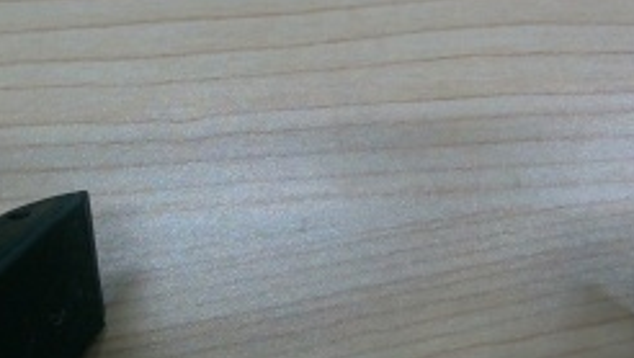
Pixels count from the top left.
Compared with the point at [514, 9], is the point at [496, 333] closer to the camera?
A) No
B) Yes

B

camera to the point at [393, 6] distance pls
A) 29.0 cm
B) 13.2 cm
C) 8.9 cm
D) 19.5 cm

B

Camera-to-point at [91, 117] range?
A) 6.2 cm
B) 23.3 cm
C) 12.0 cm

C

Range to the point at [475, 194]?
A) 11.0 cm
B) 20.8 cm

A

camera to the point at [565, 32] distance pls
A) 23.7 cm
B) 6.9 cm
C) 3.7 cm
D) 12.8 cm

D

what depth is the point at [3, 73] at
A) 21.6 cm
B) 12.6 cm
C) 7.3 cm

B

